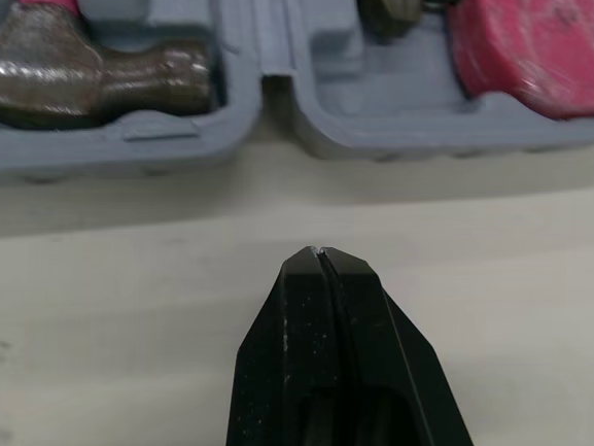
distance camera point (21, 128)
Roughly is fine.

4 inches

How far back from the lens is the hammer at (83, 77)? Roughly is fine.

4 inches

Camera-to-point (10, 207) range? Roughly is fine.

4 inches

Need to know the nearer one: point (423, 377) or point (304, 39).

Point (423, 377)

depth from camera for point (534, 50)
Roughly is fine.

5 inches

